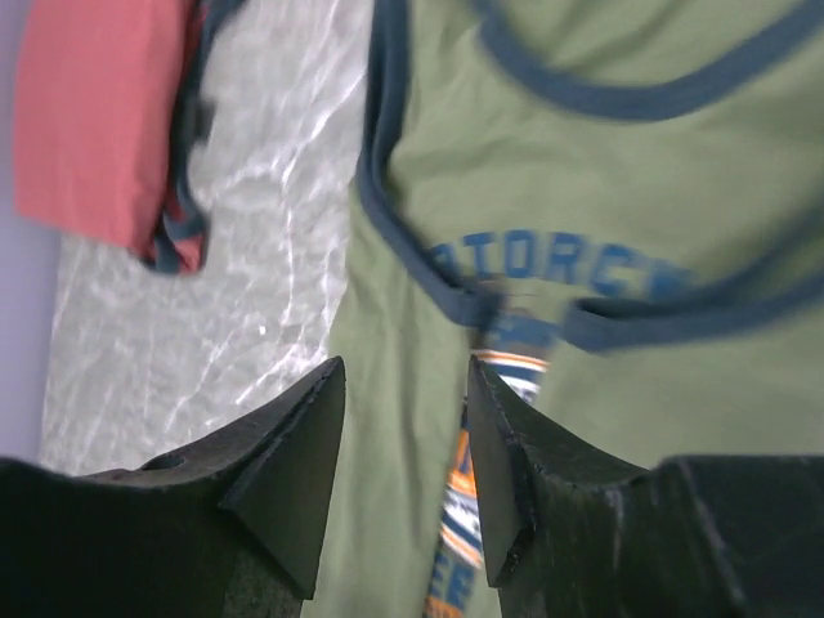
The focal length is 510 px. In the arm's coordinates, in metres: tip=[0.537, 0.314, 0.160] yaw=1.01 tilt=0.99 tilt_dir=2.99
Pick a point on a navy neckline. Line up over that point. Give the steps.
Navy neckline: at (659, 102)
Spot straight below the gripper: (553, 342)
Gap right in the picture ≈ 0.053 m
Gap up in the picture ≈ 0.116 m
Picture right, in the arm's axes = (cos(yaw), sin(yaw)) = (cos(1.01), sin(1.01)) = (0.532, 0.847)
Picture up, in the arm's axes = (-sin(yaw), cos(yaw)) = (-0.847, 0.532)
Move = gap right × picture right + gap up × picture up = 0.053 × (0.532, 0.847) + 0.116 × (-0.847, 0.532) = (-0.070, 0.107) m
New position = tip + move = (0.537, 0.314) + (-0.070, 0.107) = (0.467, 0.421) m
Length of the move = √((-0.070)² + 0.107²) = 0.128 m
Lined up before the move (within 0.02 m)? 0.128 ≥ 0.02, so no
